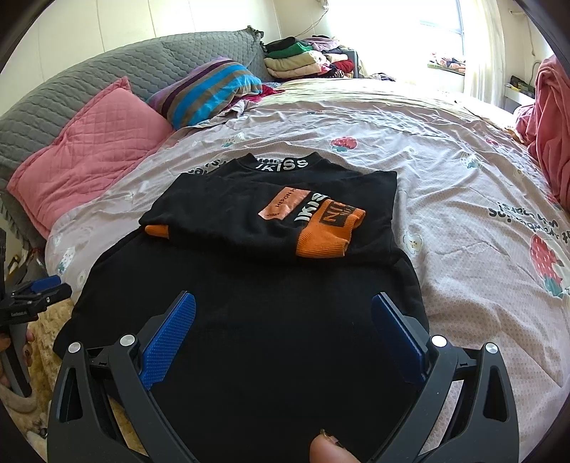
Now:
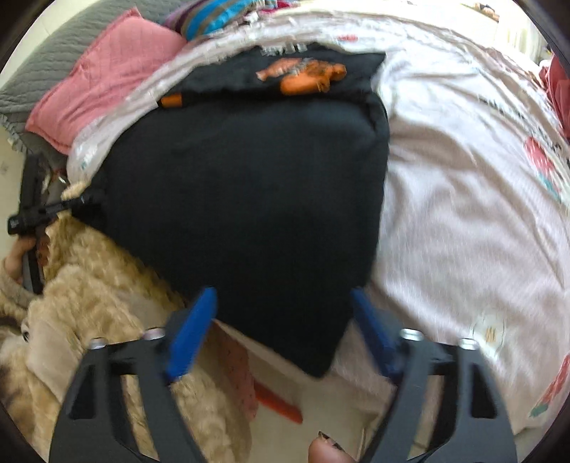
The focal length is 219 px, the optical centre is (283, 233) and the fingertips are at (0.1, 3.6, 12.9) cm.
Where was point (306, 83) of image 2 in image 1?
[326, 246]
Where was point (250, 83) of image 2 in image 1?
[253, 233]
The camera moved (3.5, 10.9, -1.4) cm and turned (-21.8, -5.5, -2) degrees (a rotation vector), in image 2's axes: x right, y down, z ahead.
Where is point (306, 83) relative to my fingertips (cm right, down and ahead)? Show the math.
Match in image 1: (326, 246)
Lens distortion: too large to triangulate
Depth ≈ 20.7 cm
Right of the camera ≈ 2.7 cm
Down from the camera ≈ -17.3 cm
From the fingertips = (right, down, depth) - fingertips = (2.7, -17.3, 20.7) - (0.1, 3.6, 12.9) = (2.6, -20.9, 7.8) cm
Between the fingers? no
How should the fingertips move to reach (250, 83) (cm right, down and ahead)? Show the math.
Match in image 1: (253, 233)
Lens distortion: too large to triangulate
Depth ≈ 23.1 cm
Right of the camera ≈ -4.2 cm
Down from the camera ≈ -19.3 cm
From the fingertips = (right, down, depth) - fingertips = (-4.2, -19.3, 23.1) - (0.1, 3.6, 12.9) = (-4.3, -22.9, 10.2) cm
Between the fingers? no
